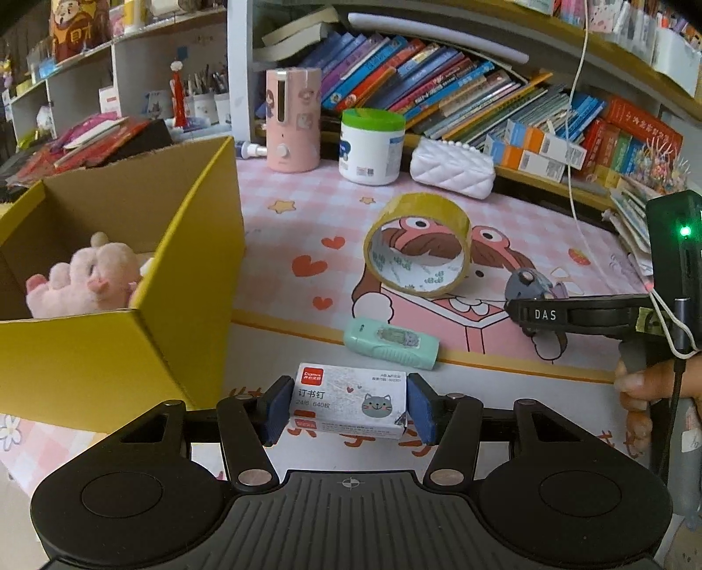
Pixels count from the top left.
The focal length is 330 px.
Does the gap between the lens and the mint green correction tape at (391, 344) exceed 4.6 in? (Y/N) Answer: Y
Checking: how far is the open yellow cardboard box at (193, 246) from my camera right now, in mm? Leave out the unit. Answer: 163
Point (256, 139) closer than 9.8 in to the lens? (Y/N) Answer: N
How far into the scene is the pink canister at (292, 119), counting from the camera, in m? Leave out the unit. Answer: 0.409
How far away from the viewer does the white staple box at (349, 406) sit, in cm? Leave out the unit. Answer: 13.4
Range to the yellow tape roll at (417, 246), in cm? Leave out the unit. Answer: 34.9
